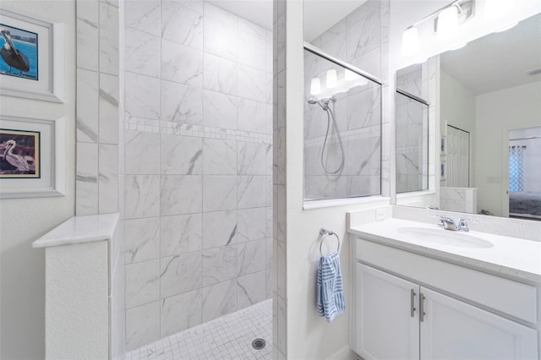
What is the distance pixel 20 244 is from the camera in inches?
33.0

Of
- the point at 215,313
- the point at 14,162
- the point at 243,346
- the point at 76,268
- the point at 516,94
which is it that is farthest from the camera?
the point at 215,313

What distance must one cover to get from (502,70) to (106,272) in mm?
2237

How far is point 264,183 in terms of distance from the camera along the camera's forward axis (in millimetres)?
2246

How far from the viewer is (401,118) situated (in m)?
1.78

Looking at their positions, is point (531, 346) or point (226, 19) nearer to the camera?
point (531, 346)

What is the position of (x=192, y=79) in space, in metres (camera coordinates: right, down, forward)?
(-0.67, -0.86, 1.83)

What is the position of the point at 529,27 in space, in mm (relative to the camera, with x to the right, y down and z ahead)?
(1434, -844, 1182)

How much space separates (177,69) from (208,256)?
1.61 metres

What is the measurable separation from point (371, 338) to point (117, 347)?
4.63 ft

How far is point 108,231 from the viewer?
0.71 meters

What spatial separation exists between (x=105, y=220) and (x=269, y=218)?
5.17 feet

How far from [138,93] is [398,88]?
2080mm

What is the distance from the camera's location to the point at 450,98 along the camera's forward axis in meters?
1.53

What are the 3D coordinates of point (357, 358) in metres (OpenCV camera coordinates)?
(0.60, 1.24, 1.48)

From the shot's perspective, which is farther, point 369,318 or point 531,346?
point 369,318

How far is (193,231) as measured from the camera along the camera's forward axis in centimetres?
183

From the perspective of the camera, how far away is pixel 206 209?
6.24 feet

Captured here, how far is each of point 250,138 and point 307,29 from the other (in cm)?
132

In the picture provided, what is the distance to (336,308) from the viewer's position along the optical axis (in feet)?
4.23

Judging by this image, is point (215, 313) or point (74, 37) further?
point (215, 313)

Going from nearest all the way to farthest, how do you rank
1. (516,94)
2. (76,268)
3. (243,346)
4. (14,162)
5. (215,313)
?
(76,268) → (14,162) → (516,94) → (243,346) → (215,313)

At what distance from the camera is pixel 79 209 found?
36.7 inches
